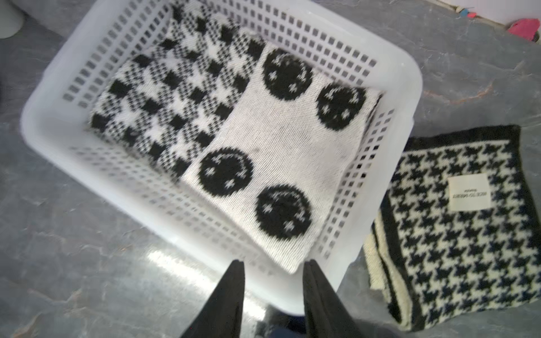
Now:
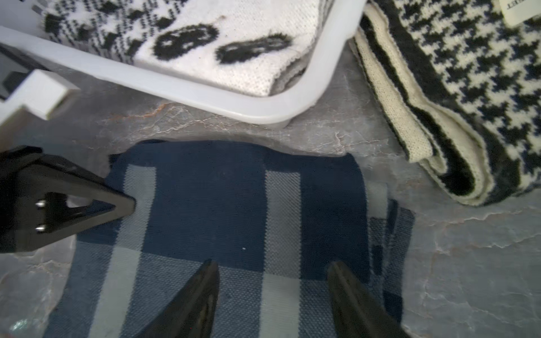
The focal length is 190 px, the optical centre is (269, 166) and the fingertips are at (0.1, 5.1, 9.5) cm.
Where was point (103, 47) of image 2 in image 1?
[148, 153]
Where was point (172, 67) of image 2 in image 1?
[214, 204]
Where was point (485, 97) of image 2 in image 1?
[422, 265]
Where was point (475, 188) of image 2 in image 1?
[402, 324]
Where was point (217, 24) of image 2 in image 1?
[252, 154]
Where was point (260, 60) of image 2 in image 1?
[291, 247]
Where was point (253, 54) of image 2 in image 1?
[286, 235]
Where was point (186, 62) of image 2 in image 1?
[230, 208]
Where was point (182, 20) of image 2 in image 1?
[220, 138]
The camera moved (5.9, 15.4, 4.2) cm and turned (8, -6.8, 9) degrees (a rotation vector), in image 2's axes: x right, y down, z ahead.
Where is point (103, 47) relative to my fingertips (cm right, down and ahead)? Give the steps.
In image 1: (148, 153)
Lens distortion: small
Without the rotation = (148, 153) rotated by (-8, 6.8, -9) degrees = (178, 196)
Disparity in y = 196 - 47 = 149 px
Pixels from centre = 196 - 166 = 30 px
Depth = (focal length * move down - pixels from centre * move ahead) / disparity = (190 * 15.4 - 30 * 4.2) / 149 = (2926 - 126) / 149 = 2800 / 149 = 18.8 cm
Right of the camera ≈ -16.5 cm
Down from the camera ≈ -11.1 cm
Offset = (right, down, depth) - fingertips = (-16.5, -11.1, 18.8) - (0.1, 5.1, 9.5) = (-16.6, -16.2, 9.3) cm
Would closing now pinch that exact spot? no
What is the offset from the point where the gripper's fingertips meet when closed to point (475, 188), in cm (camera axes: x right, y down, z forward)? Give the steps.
In image 1: (402, 324)
Lens distortion: small, but non-square pixels can throw off triangulation
Depth ≈ 13.1 cm
Right of the camera ≈ 14.3 cm
Down from the camera ≈ 1.4 cm
Offset = (right, down, depth) - fingertips = (14.3, 1.4, 13.1) - (0.1, 5.1, 9.5) = (14.2, -3.7, 3.6) cm
Would closing now pinch that exact spot? no
